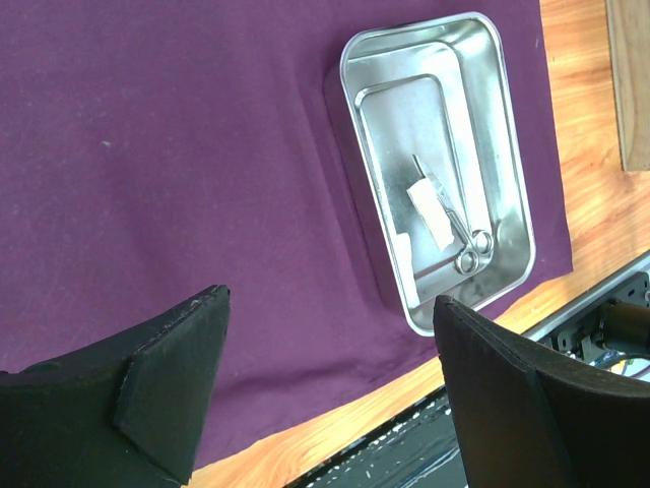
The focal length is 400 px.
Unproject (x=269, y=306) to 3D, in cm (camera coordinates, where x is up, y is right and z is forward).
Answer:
(-4.6, -4.8, 30.9)

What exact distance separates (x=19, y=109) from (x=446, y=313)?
0.261 meters

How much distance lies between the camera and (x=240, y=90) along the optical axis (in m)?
0.282

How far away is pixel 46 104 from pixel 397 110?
25.4 cm

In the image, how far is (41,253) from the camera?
0.786ft

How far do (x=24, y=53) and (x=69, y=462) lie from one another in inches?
10.12

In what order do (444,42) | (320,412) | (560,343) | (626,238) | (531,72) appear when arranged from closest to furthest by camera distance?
(320,412) → (444,42) → (531,72) → (560,343) → (626,238)

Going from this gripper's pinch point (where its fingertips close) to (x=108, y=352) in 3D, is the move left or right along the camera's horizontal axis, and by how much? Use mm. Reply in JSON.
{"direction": "left", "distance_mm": 46}

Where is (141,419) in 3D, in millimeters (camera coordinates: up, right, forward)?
(-36, -40, 83)

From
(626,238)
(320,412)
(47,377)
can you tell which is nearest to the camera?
(47,377)

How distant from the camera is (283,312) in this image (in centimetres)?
31.4

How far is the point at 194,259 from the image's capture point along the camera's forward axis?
0.280m

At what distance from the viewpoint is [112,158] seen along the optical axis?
9.90 inches

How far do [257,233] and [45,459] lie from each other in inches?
9.58

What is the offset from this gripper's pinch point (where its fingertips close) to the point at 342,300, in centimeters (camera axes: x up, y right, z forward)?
(-2.6, 1.1, 18.8)

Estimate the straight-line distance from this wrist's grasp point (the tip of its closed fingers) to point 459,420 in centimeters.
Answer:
6.0

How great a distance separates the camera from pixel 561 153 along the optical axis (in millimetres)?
447

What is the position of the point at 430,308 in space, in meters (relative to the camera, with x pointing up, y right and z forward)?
(-0.055, 0.090, 0.362)

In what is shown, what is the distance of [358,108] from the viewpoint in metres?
0.326

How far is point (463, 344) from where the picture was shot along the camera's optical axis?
0.113 meters

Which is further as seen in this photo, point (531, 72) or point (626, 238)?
point (626, 238)

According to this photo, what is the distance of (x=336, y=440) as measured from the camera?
0.353 metres

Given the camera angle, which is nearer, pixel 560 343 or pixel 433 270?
pixel 433 270

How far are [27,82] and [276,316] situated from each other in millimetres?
218

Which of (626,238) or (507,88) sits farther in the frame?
(626,238)

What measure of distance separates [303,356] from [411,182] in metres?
0.179

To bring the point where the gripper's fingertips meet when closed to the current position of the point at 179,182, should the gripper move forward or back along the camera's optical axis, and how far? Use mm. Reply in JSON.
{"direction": "forward", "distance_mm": 121}
